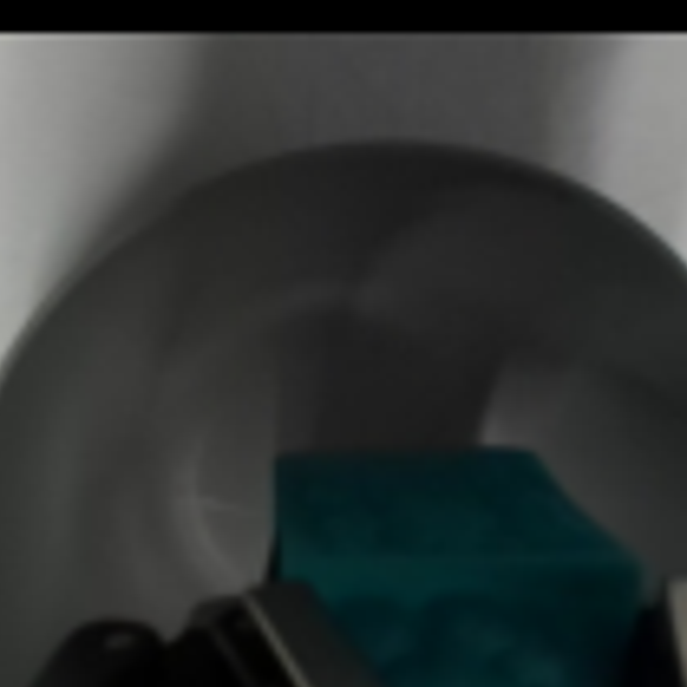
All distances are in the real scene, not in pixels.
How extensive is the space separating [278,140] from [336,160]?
0.06 metres

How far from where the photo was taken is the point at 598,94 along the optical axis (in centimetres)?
22.3

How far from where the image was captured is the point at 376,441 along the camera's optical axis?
0.22 metres

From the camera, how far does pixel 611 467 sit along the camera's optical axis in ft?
0.69

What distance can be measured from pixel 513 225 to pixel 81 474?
119 millimetres

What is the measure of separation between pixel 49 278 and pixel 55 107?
0.136ft

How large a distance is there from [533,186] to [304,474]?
0.07 m

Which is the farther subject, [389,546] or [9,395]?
[9,395]

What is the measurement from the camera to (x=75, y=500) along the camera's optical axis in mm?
193

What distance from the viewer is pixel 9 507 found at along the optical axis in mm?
169

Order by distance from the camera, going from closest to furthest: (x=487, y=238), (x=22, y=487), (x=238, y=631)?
1. (x=238, y=631)
2. (x=22, y=487)
3. (x=487, y=238)

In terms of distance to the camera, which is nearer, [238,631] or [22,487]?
[238,631]

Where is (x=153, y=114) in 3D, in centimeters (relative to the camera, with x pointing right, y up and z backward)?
(-4.8, 5.7, -20.3)

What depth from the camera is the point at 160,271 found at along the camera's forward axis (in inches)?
6.91

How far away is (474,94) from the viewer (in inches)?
8.56

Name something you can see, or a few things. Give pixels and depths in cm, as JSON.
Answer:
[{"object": "blue cube", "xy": [454, 605], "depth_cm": 11.8}, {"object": "grey bowl", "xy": [147, 448], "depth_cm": 20.7}]

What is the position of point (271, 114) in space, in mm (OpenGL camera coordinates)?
(-19, 57, -209)

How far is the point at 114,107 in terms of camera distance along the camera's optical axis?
0.660 feet
